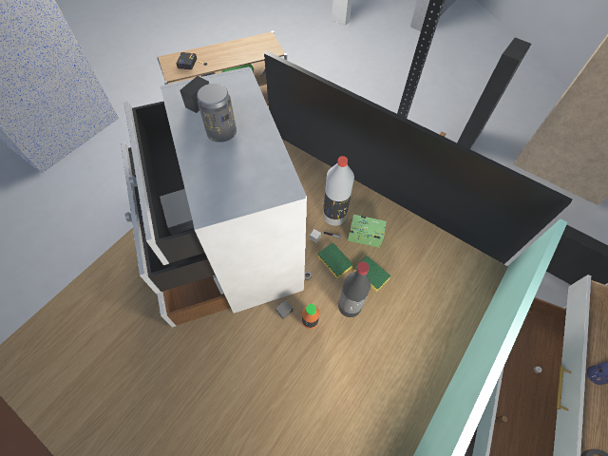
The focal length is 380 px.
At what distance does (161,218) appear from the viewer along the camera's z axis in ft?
2.94

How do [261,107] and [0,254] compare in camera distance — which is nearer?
[261,107]

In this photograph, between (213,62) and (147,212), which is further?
(213,62)

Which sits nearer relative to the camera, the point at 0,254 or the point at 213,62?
the point at 213,62

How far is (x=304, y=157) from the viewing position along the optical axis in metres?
1.55

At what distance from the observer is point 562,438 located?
1.24 metres

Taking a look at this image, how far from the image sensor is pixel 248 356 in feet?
3.78

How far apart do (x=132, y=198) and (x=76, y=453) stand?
70.3 cm

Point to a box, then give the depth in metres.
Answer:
(367, 231), 1.290 metres

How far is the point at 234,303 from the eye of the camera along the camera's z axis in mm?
1152

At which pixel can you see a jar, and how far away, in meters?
(217,112), 0.802 meters

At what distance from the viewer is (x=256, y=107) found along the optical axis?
94.5 centimetres

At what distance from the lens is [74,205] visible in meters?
2.39

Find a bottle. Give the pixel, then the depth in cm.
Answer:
(310, 316), 111.8 cm

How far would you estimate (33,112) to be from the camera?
2265 millimetres

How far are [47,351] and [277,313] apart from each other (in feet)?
2.30

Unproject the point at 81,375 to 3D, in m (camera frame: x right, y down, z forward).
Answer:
(-0.655, 0.434, 1.118)

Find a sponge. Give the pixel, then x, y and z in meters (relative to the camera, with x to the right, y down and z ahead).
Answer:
(334, 260), at (0.105, 0.111, 1.290)

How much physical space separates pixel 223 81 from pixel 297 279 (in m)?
0.60

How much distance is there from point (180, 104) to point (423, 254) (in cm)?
91.3

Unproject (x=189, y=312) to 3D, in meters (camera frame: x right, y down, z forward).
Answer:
(-0.342, 0.251, 1.135)
